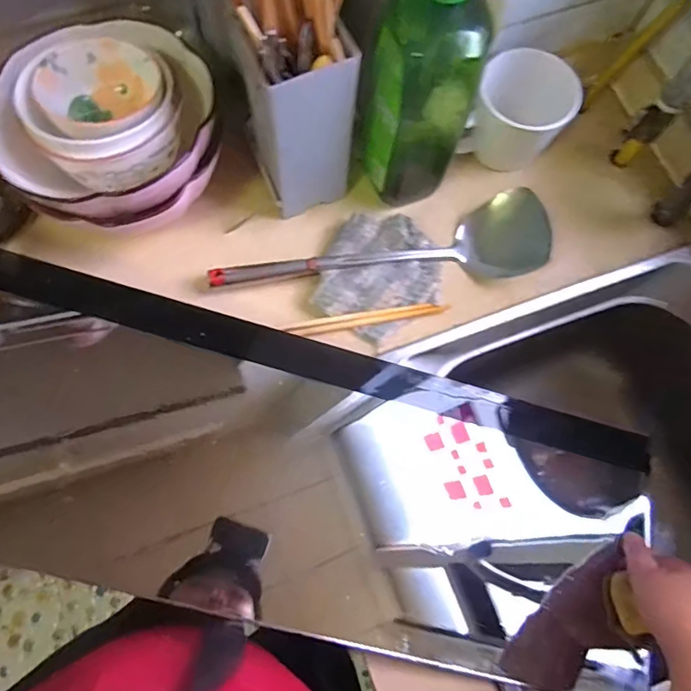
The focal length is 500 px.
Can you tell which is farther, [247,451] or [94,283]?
[247,451]

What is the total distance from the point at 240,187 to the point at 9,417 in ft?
2.620

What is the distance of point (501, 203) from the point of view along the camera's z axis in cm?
54.1

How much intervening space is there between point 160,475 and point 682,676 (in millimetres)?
1773

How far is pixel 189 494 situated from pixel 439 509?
0.970 metres

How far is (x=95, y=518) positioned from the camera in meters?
1.697

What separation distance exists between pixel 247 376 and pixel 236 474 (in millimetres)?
443

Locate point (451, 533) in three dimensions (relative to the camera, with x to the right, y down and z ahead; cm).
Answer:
(36.0, 64.3, 169.7)

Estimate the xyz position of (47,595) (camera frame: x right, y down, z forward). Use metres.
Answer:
(-0.714, 0.600, 1.140)

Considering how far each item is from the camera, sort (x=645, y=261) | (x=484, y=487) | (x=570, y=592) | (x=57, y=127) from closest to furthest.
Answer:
1. (x=57, y=127)
2. (x=570, y=592)
3. (x=645, y=261)
4. (x=484, y=487)

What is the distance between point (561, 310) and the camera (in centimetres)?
56.0

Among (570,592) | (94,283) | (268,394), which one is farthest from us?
(268,394)

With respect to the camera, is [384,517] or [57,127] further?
[384,517]

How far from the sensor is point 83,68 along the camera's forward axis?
49.6cm

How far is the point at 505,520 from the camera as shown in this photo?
1339mm

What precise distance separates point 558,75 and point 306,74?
0.289m

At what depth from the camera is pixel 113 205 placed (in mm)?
456

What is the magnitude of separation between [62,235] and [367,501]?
176.6 cm

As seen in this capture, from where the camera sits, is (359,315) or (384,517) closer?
(359,315)

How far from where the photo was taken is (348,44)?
413 mm

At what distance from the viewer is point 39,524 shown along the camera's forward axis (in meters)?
1.544

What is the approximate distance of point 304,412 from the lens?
2066mm

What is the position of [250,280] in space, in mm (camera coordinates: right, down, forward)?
(-104, -70, 542)
